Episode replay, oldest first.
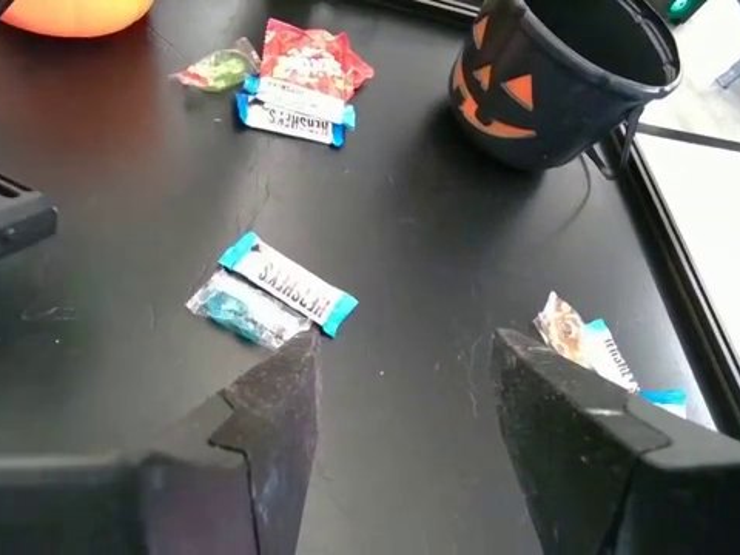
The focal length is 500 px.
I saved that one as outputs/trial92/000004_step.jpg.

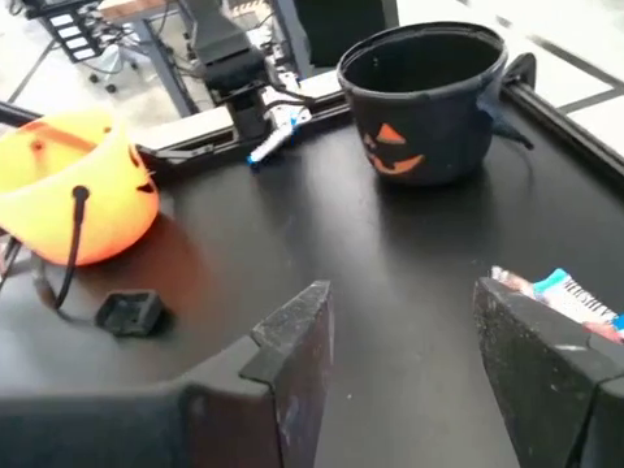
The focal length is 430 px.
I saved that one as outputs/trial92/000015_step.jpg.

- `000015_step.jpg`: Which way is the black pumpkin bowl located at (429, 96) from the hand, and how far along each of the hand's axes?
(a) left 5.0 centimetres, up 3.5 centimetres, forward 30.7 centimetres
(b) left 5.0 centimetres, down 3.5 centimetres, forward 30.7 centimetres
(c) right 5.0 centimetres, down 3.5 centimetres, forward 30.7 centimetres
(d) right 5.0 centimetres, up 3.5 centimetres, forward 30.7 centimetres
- d
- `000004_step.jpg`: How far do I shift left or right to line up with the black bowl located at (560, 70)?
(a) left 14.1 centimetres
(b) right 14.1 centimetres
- b
